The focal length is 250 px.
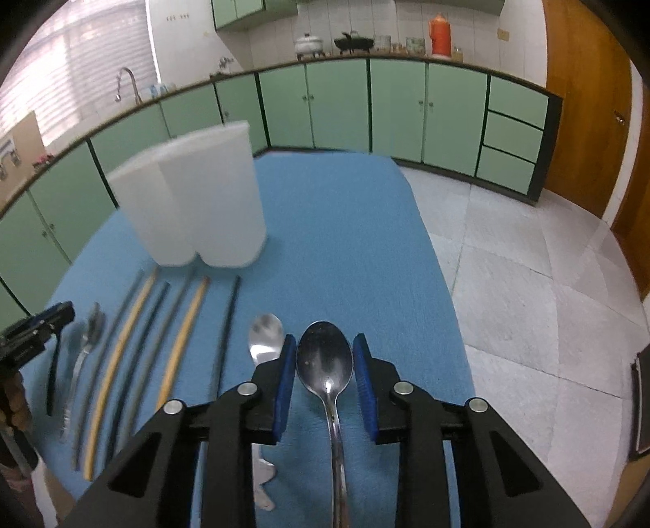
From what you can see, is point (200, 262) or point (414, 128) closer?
point (200, 262)

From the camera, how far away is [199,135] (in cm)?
20.3

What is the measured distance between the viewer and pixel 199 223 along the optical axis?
198mm

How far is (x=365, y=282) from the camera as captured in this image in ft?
0.689

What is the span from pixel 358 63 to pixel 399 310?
1.680 m

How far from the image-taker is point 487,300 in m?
0.776

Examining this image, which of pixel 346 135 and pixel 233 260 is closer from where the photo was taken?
pixel 233 260

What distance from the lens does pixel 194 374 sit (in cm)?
15.8

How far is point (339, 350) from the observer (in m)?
0.124

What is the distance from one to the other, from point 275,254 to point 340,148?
175.0cm

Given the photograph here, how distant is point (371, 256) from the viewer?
23.1cm

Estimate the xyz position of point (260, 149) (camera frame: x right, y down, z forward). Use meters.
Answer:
(-0.559, -0.998, 1.975)

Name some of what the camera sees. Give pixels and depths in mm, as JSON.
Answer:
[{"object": "steel spoon", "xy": [324, 358], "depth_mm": 121}]

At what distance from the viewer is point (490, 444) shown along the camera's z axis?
1.68 inches

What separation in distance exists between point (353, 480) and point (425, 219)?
118.1 cm

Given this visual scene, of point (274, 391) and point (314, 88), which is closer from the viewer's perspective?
point (274, 391)

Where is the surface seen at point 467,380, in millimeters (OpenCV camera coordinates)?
(99, 79, 140)

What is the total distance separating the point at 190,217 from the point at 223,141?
2.86 inches
